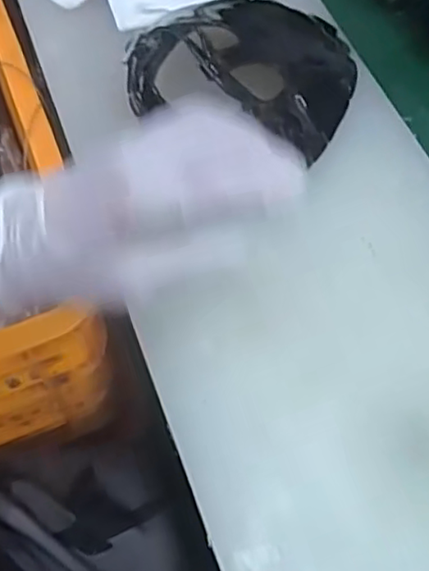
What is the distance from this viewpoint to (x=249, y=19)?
1.593 ft

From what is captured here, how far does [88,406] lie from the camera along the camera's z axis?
576 mm

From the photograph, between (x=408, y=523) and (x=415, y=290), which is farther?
(x=415, y=290)

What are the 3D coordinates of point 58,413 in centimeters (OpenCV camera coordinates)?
(-14.0, 11.5, 56.6)

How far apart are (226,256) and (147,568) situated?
0.266m

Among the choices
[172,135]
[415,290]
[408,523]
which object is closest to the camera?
[172,135]

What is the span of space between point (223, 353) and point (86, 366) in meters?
0.185

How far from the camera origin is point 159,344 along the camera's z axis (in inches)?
13.83

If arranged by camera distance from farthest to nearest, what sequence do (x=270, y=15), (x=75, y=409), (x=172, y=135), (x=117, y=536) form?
1. (x=75, y=409)
2. (x=270, y=15)
3. (x=117, y=536)
4. (x=172, y=135)

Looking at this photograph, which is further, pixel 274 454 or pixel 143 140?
pixel 274 454

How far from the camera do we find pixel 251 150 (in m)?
0.274

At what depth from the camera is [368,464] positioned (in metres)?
0.357

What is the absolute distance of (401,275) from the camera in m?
0.395

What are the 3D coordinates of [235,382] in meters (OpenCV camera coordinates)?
(0.013, 0.056, 0.361)

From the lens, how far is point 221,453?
351mm

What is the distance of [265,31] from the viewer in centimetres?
48.8

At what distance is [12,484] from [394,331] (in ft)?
0.912

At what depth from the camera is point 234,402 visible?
1.178 ft

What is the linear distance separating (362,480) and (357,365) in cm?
6.5

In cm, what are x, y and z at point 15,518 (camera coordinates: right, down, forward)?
(-12.7, 14.8, 40.8)

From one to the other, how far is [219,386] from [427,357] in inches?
5.23

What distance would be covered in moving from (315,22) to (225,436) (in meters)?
0.340

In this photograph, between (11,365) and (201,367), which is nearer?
(201,367)
